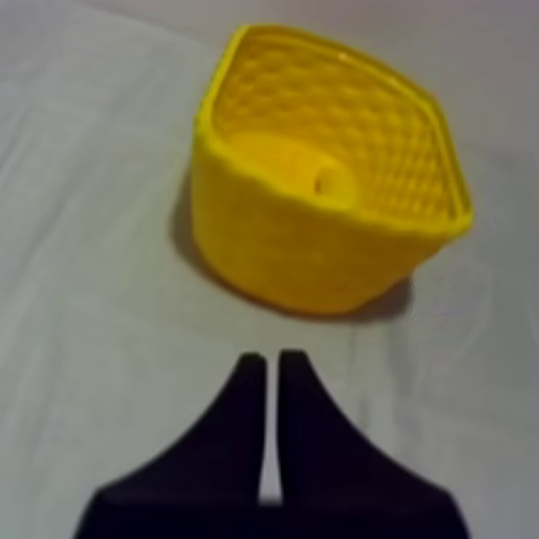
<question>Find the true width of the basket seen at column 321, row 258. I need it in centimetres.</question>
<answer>16.0 centimetres</answer>
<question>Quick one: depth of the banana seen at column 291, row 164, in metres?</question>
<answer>0.467 metres</answer>
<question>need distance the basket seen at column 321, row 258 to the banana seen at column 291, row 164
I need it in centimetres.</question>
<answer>17.6 centimetres</answer>
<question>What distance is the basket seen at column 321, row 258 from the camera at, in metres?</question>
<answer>0.313 metres</answer>
